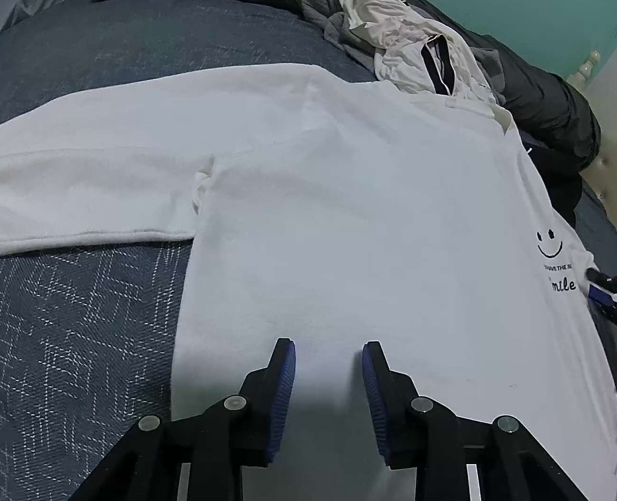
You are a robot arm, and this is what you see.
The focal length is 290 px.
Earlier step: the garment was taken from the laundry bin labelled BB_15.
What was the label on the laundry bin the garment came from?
The laundry bin was labelled BB_15.
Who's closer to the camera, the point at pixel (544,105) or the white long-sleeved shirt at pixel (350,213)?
The white long-sleeved shirt.
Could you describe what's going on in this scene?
A white long-sleeved top is spread out on a dark, textured fabric surface that looks like a bed. Two black gripper jaws reach in from the bottom, and more dark and white fabric is bunched up at the back. A green wall shows in the top right corner.
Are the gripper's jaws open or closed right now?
The gripper is open, with a clear gap between its jaws.
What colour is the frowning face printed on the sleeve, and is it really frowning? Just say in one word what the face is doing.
Smiling
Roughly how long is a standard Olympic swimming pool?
50 metres
